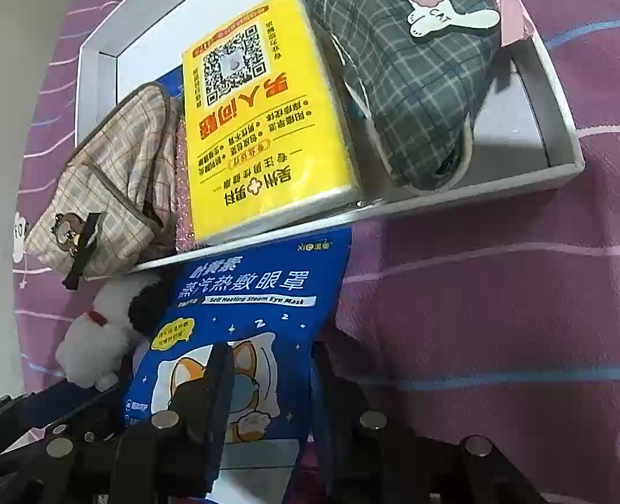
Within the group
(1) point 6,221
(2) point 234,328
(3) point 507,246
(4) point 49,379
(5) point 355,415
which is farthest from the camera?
(1) point 6,221

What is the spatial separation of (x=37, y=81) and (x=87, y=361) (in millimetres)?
524

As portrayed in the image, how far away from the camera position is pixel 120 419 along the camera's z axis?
0.130 meters

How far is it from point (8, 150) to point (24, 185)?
18.3 cm

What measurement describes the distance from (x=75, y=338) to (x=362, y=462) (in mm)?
166

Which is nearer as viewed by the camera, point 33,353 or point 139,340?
point 139,340

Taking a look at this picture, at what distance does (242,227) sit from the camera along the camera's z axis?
0.394ft

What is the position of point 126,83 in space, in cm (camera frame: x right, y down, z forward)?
(-13.8, -13.4, 22.6)

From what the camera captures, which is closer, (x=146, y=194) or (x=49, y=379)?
(x=146, y=194)

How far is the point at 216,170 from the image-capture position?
12.8cm

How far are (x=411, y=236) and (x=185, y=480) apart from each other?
102mm

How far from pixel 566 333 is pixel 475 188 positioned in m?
0.053

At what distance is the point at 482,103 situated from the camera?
0.378 ft

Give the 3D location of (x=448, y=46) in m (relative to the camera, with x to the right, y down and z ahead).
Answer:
(0.040, -0.056, 0.081)

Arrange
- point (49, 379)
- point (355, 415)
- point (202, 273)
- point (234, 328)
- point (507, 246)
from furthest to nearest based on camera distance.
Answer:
point (49, 379), point (202, 273), point (234, 328), point (507, 246), point (355, 415)

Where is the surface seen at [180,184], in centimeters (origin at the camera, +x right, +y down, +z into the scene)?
(-6.5, -3.5, 17.0)

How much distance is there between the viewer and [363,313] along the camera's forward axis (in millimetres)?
125

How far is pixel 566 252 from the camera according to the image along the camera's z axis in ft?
0.303

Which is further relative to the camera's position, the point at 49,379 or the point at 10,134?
the point at 10,134

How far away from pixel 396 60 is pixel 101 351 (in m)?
0.182

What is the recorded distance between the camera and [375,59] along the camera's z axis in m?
0.094

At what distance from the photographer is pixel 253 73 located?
121 millimetres

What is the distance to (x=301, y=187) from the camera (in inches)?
4.25
